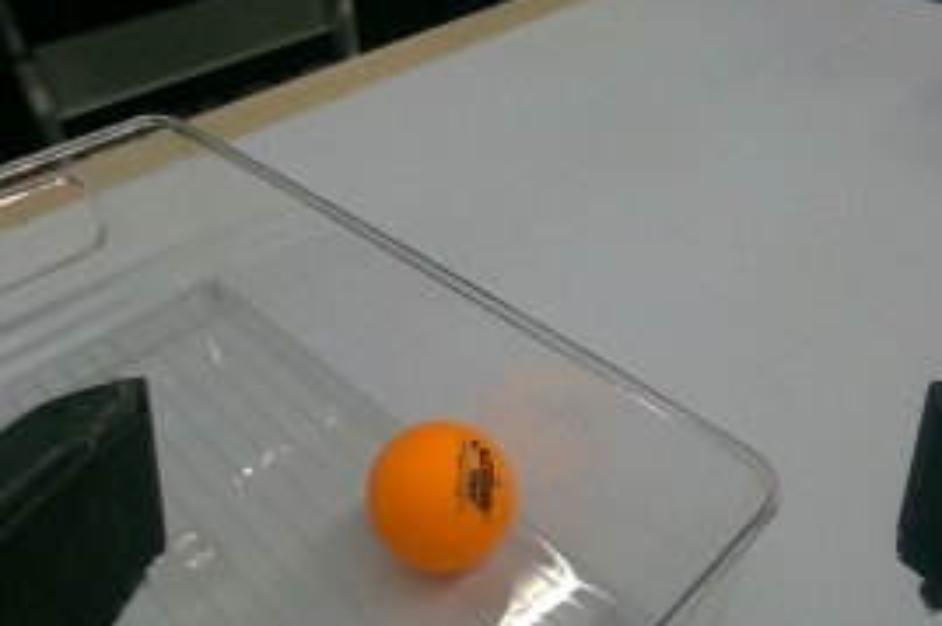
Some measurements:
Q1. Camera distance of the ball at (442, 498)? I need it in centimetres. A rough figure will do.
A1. Its depth is about 19cm.

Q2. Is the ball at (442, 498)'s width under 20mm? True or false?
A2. false

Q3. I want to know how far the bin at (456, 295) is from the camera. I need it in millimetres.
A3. Estimated at 198mm.

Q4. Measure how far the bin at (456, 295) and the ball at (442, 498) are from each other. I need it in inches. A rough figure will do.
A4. ~2in

